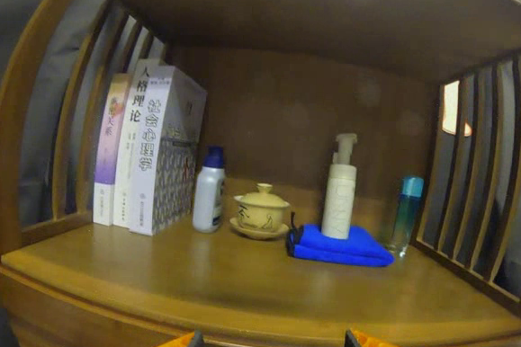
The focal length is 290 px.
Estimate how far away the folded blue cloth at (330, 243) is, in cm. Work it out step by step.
Real size ≈ 13.0 cm
Edges: (287, 240), (384, 247)
Size in the image = √((384 − 287)² + (247 − 240)²) = 97 px
Depth = focal length × real size ÷ size in the image = 290 × 13.0 ÷ 97 = 38.9 cm
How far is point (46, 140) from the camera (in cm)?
64.0
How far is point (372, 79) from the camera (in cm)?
47.2
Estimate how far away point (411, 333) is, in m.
0.20
